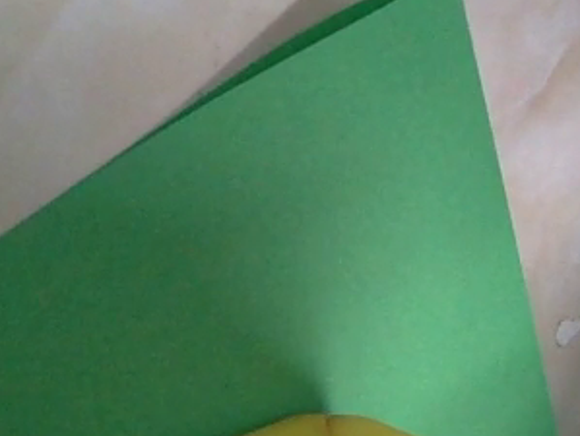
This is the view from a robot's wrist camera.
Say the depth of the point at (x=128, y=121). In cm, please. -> Roughly 6.9cm.
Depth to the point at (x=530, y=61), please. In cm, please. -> Roughly 10.4cm.
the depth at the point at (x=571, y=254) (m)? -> Roughly 0.125m.
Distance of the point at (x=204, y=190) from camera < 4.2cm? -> No.
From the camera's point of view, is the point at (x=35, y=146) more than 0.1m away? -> No.
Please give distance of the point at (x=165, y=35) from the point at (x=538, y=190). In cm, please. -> Roughly 6.7cm.
